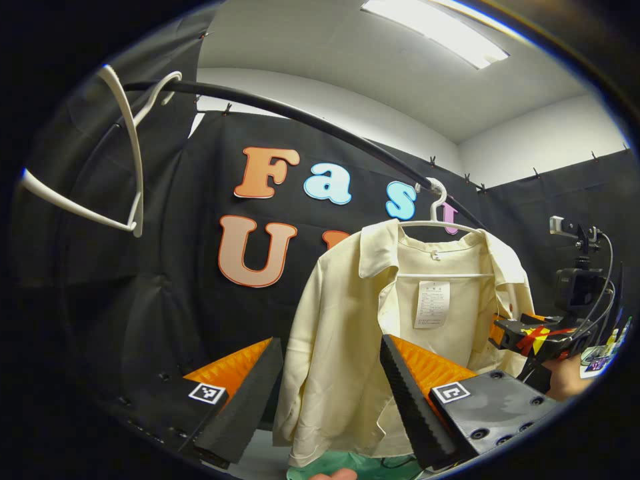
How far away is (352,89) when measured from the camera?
1498mm

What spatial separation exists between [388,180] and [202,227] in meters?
0.93

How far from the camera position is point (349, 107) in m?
1.44

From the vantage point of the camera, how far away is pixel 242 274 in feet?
2.62

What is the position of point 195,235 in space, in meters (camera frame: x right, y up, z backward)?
(-0.544, 0.023, -0.819)

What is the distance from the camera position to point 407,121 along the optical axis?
1.72m

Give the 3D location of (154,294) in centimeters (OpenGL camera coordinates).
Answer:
(-71.0, -25.6, -67.7)

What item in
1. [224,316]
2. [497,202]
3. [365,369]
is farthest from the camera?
[497,202]

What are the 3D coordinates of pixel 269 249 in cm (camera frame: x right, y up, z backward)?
(-20.1, -4.0, -83.4)

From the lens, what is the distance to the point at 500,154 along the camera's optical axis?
4.886 feet

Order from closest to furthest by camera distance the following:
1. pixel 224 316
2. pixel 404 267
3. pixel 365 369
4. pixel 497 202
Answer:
1. pixel 365 369
2. pixel 404 267
3. pixel 224 316
4. pixel 497 202

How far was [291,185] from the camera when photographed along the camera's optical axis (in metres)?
0.93

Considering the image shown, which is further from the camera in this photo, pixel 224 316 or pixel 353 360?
pixel 224 316

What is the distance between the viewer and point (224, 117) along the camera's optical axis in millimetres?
933

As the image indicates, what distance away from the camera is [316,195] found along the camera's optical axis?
3.070 ft

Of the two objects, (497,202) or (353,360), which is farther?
(497,202)

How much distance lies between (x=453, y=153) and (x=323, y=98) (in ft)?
5.04

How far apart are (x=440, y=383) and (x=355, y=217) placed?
2.950 ft

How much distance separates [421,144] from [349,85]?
933 millimetres

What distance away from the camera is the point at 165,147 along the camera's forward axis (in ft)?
2.33

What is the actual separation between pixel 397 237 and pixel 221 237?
29.55 inches

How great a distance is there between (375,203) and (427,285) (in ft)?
2.48

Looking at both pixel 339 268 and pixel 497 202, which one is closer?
pixel 339 268
